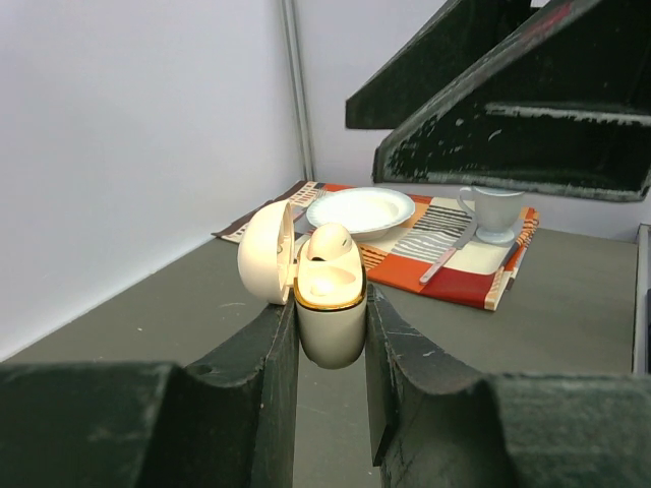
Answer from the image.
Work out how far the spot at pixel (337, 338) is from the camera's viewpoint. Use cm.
11.5 cm

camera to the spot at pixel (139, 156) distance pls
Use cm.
68.1 cm

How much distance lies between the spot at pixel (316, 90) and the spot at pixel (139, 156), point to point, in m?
0.447 m

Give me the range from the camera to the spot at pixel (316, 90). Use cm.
94.1 cm

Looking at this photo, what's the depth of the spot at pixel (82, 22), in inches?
22.4 in

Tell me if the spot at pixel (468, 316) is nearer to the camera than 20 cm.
no

